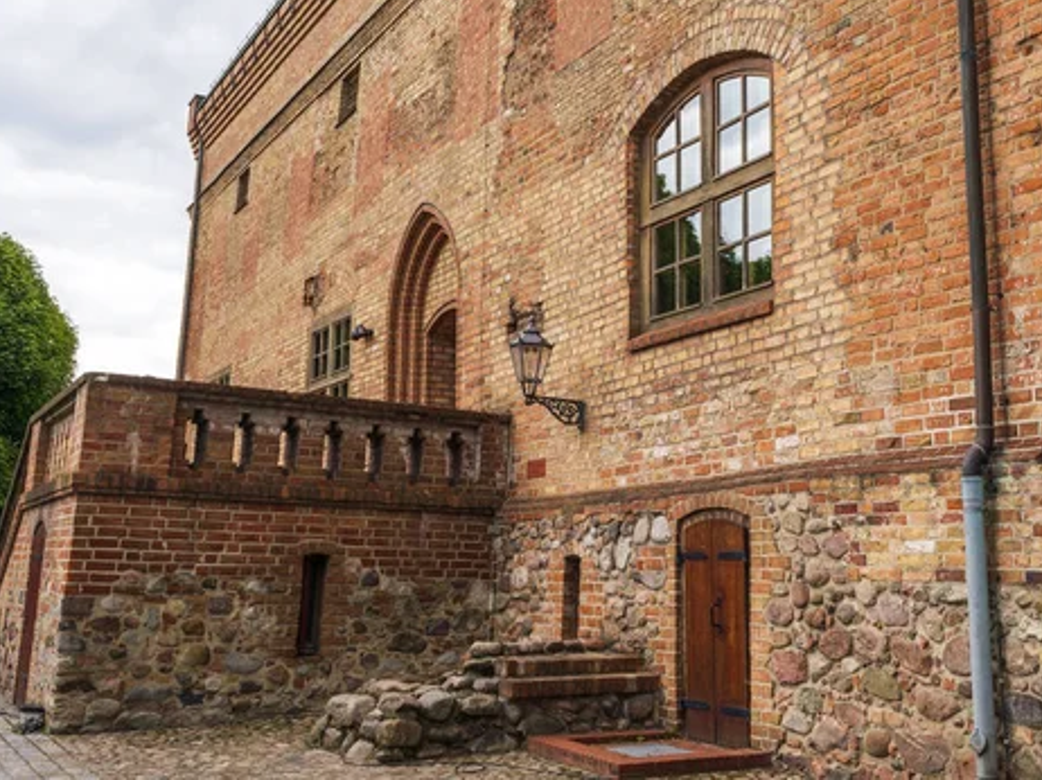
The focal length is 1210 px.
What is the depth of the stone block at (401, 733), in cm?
806.2
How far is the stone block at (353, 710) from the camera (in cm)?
848.4
